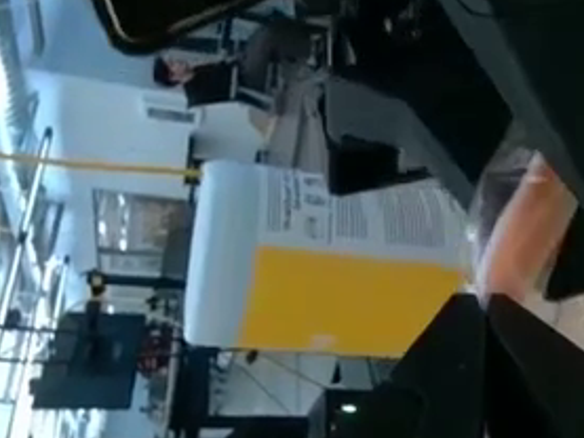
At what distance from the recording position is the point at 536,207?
0.114 m

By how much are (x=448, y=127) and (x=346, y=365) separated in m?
3.523

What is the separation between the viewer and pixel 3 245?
187.13 inches

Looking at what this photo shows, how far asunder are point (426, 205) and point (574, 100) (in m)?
0.302

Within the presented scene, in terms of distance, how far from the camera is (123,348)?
3116 millimetres

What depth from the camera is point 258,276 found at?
36.2 cm

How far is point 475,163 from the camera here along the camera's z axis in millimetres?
134

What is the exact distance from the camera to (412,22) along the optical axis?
0.163 metres

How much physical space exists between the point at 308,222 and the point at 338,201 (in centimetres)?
2.3

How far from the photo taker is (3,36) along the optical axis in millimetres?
5102

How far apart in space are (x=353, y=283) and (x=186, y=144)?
5.199 m

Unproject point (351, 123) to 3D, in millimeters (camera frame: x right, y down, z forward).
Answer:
(15, -24, 169)

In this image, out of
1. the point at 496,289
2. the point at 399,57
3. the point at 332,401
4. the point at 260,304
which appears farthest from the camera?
the point at 332,401

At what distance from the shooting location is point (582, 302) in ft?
1.205

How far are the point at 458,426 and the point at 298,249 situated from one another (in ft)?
0.983

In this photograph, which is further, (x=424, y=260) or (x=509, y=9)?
(x=424, y=260)

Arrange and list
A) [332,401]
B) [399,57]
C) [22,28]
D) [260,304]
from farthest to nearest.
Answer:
1. [22,28]
2. [332,401]
3. [260,304]
4. [399,57]

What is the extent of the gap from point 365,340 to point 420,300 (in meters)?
0.039

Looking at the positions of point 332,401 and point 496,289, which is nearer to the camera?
point 496,289

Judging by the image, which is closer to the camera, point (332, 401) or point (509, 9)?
point (509, 9)

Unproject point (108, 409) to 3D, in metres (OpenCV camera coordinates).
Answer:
(-0.715, 0.765, 2.929)

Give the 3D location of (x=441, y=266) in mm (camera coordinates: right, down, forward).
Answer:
(84, 27, 376)

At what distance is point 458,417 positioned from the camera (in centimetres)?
6.5
